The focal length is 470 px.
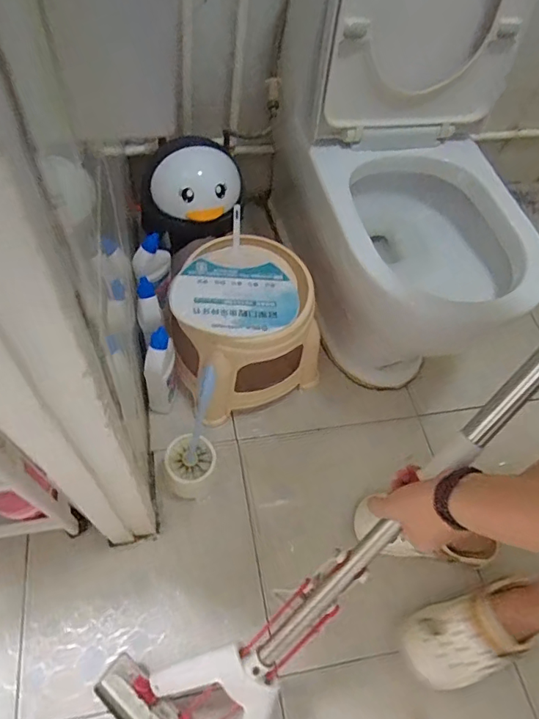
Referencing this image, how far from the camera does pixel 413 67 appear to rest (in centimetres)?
82.9

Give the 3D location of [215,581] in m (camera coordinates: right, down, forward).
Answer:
(-0.100, 0.400, 0.873)

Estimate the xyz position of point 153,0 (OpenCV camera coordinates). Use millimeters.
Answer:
(-204, -630, 779)

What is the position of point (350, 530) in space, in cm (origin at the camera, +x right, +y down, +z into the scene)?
(15.4, 33.1, 95.2)

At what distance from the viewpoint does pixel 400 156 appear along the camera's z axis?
951 mm

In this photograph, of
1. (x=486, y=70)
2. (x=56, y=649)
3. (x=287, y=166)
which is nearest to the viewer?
(x=56, y=649)

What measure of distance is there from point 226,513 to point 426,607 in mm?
381

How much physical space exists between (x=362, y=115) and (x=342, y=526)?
791mm

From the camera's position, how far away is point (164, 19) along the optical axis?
86.5 centimetres

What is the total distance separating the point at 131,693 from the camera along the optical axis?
0.671 m

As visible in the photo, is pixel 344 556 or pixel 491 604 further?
pixel 491 604

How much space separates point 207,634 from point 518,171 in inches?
59.38

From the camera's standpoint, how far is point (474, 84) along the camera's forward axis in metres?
0.873

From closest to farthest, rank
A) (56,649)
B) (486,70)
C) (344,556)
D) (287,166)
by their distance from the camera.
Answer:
1. (344,556)
2. (56,649)
3. (486,70)
4. (287,166)

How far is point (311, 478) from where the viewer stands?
99.9 centimetres

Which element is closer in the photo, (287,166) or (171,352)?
(171,352)

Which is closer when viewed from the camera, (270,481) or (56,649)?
(56,649)

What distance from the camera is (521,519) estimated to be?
0.385 metres

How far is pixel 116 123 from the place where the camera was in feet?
3.071

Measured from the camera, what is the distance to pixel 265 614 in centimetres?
85.4

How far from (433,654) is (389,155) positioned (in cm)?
88.8

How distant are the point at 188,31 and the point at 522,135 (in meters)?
0.994

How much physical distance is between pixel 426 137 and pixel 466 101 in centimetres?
8.9
